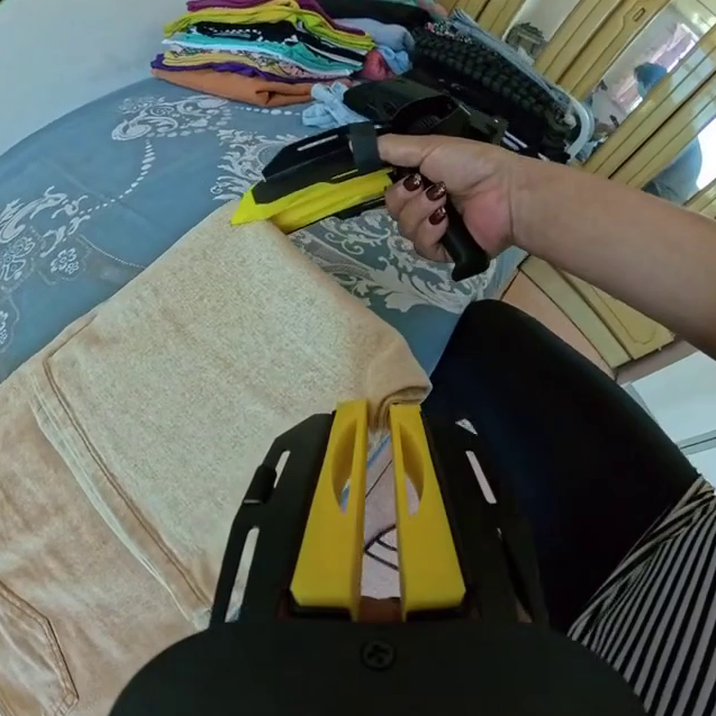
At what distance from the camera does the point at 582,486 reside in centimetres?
30.8

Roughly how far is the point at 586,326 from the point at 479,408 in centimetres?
197.6

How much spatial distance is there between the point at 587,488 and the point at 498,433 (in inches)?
6.26

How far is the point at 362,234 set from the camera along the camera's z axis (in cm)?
52.9

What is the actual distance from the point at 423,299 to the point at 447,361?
11.4 centimetres

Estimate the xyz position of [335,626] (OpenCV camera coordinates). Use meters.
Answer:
(-0.005, 0.048, 0.044)

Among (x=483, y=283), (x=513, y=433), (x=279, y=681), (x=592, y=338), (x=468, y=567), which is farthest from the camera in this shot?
(x=592, y=338)

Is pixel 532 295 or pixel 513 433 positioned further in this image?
pixel 532 295

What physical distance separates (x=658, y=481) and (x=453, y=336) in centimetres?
37.0

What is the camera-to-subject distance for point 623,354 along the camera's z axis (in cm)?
178.0

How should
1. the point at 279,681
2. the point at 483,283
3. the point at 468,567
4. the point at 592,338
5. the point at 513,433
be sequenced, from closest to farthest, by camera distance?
the point at 279,681 → the point at 468,567 → the point at 513,433 → the point at 483,283 → the point at 592,338

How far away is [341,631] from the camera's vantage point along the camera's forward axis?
4.3cm

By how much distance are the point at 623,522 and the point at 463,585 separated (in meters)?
0.372

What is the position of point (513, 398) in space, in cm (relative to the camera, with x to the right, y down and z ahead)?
(22.0, 5.1, 41.2)

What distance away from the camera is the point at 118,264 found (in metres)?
0.402

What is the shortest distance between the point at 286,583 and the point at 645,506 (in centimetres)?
41.5

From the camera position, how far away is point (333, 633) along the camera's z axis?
43 mm

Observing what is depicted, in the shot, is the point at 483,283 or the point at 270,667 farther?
the point at 483,283

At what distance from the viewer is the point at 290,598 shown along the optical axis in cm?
5.5

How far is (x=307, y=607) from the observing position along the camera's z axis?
0.176ft

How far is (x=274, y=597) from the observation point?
0.175 ft

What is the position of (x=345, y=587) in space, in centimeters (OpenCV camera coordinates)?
(-0.3, 4.9, 5.6)

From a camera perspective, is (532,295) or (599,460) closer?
(599,460)
